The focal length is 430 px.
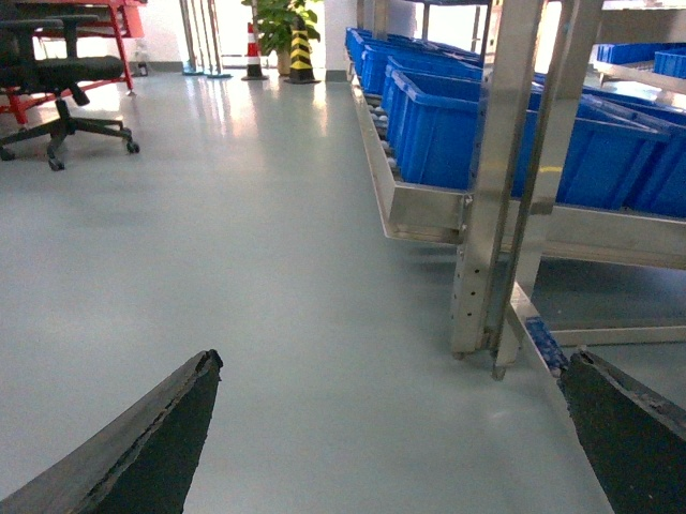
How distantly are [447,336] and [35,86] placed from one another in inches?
81.90

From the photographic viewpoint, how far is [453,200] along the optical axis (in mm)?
771

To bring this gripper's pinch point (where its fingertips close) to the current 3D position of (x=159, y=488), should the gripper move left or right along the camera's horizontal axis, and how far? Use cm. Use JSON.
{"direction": "left", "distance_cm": 4.4}

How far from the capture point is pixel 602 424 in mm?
84

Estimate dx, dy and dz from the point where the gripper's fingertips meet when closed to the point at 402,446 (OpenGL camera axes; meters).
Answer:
(0.083, -0.287, -0.628)

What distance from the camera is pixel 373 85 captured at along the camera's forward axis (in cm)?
157.7

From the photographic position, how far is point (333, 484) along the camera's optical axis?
2.197ft

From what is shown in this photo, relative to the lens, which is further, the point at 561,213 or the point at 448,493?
the point at 561,213

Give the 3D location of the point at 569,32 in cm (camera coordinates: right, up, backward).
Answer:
(28.4, 30.1, -54.5)

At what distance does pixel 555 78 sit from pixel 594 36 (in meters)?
0.062

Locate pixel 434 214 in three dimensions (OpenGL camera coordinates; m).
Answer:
(0.158, 0.094, -0.786)

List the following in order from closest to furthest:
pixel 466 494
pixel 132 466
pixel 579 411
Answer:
pixel 132 466, pixel 579 411, pixel 466 494

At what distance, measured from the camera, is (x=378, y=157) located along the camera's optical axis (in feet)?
3.253

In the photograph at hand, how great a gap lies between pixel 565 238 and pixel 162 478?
0.890m

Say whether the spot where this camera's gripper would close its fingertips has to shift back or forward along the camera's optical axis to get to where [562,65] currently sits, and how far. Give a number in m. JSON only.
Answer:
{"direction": "forward", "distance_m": 0.462}

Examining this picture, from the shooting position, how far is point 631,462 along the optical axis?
0.253 feet

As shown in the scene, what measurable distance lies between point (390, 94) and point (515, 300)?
0.791 meters

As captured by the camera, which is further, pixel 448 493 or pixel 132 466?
pixel 448 493

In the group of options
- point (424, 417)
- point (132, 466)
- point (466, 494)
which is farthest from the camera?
point (424, 417)

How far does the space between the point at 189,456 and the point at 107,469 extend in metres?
0.024

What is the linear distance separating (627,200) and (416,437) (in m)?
0.646

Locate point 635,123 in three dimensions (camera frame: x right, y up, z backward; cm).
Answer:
(57.4, 28.5, -84.9)

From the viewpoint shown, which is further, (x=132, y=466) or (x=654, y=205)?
(x=654, y=205)

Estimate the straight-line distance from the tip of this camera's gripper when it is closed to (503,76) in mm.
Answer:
636

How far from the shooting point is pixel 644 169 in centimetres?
83.7

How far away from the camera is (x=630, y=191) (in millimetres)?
866

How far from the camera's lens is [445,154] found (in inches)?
30.61
